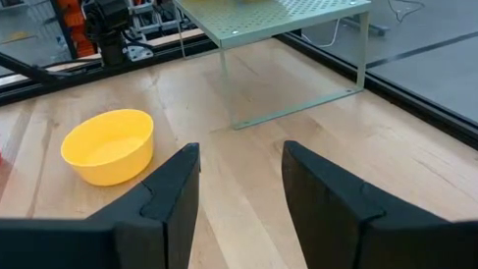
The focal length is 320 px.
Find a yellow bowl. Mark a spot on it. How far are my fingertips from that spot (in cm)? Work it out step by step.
Where the fingertips would meet: at (237, 153), depth ≈ 10.9 cm
Yellow bowl: at (106, 150), depth ≈ 44.6 cm
Forward = object depth - fingertip depth = 44.6 - 10.9 = 33.7 cm
Right of the fingertips ≈ -15.2 cm
Down from the fingertips ≈ 5.3 cm
Total distance = √(forward² + right² + down²) = √(33.7² + (-15.2)² + 5.3²) = 37.3 cm
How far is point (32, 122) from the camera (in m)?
0.573
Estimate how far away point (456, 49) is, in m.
2.324
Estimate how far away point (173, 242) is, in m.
0.065
